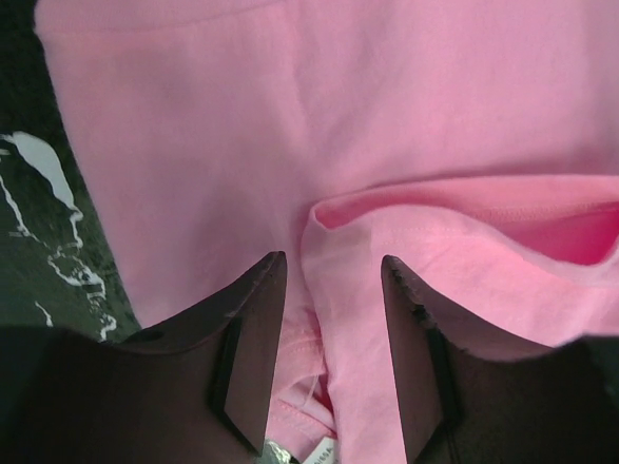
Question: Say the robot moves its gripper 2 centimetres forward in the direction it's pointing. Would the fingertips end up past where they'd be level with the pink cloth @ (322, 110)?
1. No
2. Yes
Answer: 1. No

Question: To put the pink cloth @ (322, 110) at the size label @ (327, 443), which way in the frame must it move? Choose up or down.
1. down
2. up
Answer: 1. down

